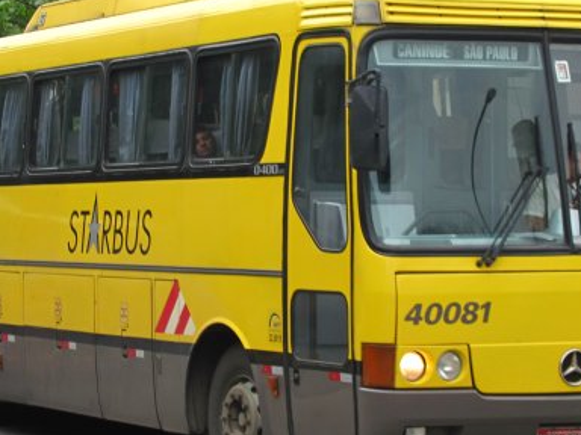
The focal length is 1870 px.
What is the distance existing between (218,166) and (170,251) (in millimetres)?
892

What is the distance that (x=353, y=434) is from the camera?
1055cm

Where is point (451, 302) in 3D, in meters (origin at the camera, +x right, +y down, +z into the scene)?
(0.90, 0.48, 10.45)

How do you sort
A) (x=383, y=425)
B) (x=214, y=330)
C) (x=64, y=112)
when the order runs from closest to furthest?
(x=383, y=425)
(x=214, y=330)
(x=64, y=112)

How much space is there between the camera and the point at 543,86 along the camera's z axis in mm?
11030

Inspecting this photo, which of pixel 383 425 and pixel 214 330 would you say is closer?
pixel 383 425

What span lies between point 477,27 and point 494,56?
0.20 m

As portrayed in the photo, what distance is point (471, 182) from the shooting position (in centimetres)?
1071

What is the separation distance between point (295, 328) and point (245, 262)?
31.4 inches

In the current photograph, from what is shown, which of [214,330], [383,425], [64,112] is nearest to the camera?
[383,425]

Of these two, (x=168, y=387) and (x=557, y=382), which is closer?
(x=557, y=382)

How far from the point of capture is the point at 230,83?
40.0ft

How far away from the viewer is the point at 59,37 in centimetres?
1498

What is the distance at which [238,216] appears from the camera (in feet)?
39.0

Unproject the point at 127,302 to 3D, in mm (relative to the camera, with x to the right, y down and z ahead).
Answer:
(-1166, 613, 13417)

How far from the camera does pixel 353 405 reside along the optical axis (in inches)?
415

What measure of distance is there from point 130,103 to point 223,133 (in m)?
1.57

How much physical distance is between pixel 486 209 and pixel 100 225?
4000 millimetres

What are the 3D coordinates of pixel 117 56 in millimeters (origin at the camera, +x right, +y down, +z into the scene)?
(-1284, -1194, 13835)

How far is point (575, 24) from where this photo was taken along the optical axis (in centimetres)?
1125

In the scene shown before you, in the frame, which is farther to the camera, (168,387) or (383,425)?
(168,387)

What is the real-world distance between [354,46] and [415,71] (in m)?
0.38

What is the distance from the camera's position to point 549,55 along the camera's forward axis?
438 inches
